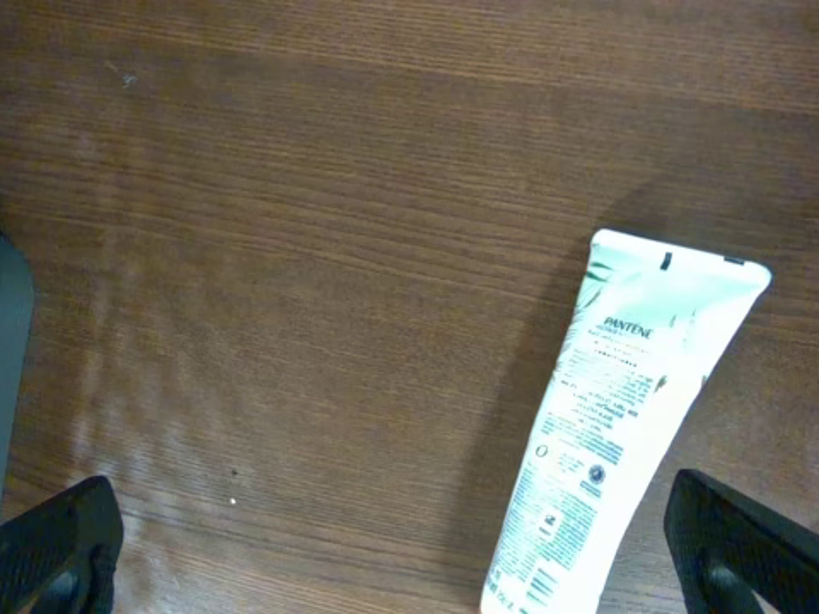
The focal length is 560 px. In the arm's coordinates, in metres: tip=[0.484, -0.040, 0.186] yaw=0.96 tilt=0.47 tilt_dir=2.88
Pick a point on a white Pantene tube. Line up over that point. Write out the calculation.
White Pantene tube: at (666, 297)
Going straight down, the gripper lands at: (458, 367)
Gap right in the picture: about 0.089 m
Gap up in the picture: about 0.037 m
Picture right, in the arm's axes = (cos(yaw), sin(yaw)) = (cos(0.96), sin(0.96)) = (0.574, 0.819)
Picture up, in the arm's axes = (-sin(yaw), cos(yaw)) = (-0.819, 0.574)
Move = gap right * picture right + gap up * picture up = 0.089 * (0.574, 0.819) + 0.037 * (-0.819, 0.574) = (0.021, 0.094) m
Target = tip + move = (0.484, -0.040) + (0.021, 0.094) = (0.505, 0.054) m
Distance to move = sqrt(0.021^2 + 0.094^2) = 0.096 m
Lined up before moving (within 0.02 m)? 0.096 >= 0.02, so no
